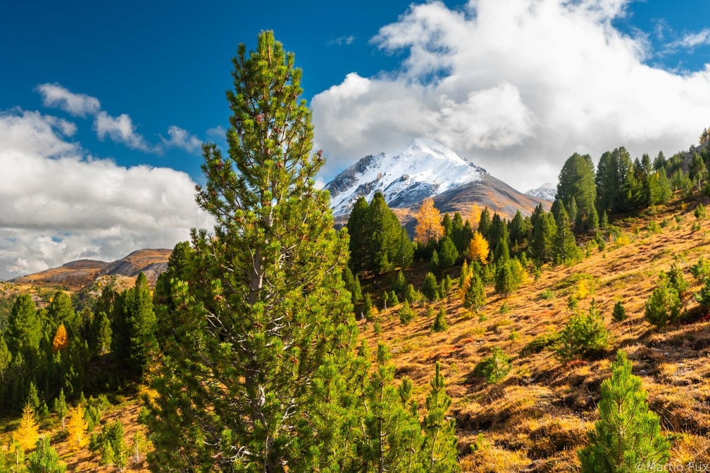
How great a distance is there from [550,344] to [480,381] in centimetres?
435

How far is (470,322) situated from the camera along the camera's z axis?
3102 centimetres

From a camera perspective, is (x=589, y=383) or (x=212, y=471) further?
(x=589, y=383)

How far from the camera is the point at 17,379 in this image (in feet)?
136

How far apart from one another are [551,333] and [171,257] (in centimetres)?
3800

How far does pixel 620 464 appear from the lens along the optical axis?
14.2ft

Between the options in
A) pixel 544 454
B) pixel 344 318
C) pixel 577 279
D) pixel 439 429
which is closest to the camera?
pixel 439 429

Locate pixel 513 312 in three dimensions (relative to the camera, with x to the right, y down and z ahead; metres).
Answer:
(13.60, 6.54, 28.08)

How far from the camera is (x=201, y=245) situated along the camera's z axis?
6973mm

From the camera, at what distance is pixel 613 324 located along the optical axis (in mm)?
15516

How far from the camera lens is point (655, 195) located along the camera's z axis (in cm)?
6347

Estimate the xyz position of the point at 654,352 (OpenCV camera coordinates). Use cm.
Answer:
(1033, 402, 1130)

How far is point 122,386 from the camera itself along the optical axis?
138 ft

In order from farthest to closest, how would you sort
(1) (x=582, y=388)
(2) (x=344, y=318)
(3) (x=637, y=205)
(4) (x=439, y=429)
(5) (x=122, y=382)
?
1. (3) (x=637, y=205)
2. (5) (x=122, y=382)
3. (1) (x=582, y=388)
4. (2) (x=344, y=318)
5. (4) (x=439, y=429)

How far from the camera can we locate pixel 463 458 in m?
10.1

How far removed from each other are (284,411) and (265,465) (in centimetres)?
100

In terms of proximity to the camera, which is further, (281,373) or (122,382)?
(122,382)

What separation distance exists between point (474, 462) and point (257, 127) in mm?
11008

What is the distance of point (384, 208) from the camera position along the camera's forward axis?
196 ft

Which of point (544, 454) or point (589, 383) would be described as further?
point (589, 383)

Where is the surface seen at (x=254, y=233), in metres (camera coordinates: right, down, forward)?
(-2.08, -0.07, 6.79)

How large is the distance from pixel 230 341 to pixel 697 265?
2428 cm

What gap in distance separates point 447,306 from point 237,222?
38.4m
